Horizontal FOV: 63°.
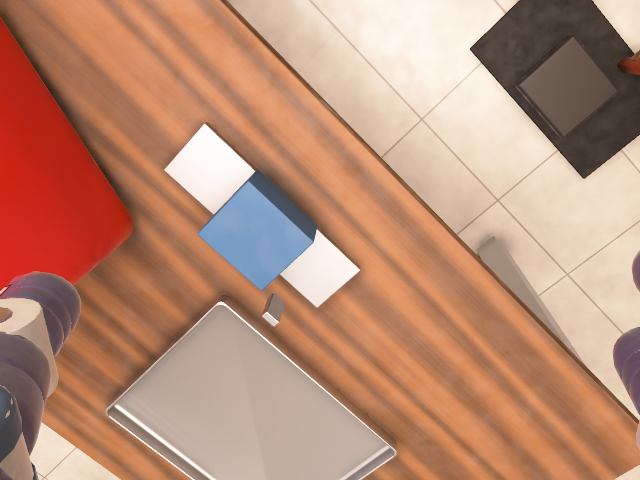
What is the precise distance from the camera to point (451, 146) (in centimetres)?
132.7

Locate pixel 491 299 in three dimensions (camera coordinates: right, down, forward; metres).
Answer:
(0.220, 0.076, 0.664)

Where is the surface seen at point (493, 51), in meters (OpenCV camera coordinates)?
(0.413, -0.449, 1.231)

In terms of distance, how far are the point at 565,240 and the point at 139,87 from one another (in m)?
1.194

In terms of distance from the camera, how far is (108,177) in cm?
64.4

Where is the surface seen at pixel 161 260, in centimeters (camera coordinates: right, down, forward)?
(-20.9, 2.7, 68.0)

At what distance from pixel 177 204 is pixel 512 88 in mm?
945

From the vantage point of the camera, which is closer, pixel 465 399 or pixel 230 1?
pixel 465 399

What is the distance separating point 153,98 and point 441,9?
0.862 metres

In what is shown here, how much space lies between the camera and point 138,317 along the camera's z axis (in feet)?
2.347

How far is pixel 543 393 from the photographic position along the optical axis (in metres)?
0.710

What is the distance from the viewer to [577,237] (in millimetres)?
1390

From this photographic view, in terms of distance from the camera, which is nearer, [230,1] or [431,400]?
[431,400]

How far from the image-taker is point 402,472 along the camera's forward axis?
0.780 metres

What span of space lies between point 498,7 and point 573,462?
3.205 feet

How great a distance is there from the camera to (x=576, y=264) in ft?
4.652

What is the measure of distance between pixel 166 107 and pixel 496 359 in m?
0.532

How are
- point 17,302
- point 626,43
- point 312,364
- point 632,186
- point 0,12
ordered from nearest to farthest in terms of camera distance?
1. point 17,302
2. point 0,12
3. point 312,364
4. point 626,43
5. point 632,186

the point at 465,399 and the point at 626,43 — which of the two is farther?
the point at 626,43

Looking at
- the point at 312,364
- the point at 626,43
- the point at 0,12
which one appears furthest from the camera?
the point at 626,43

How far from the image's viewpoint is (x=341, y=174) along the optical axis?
24.39 inches

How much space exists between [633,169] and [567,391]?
85.4 cm

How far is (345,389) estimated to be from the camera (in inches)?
28.84
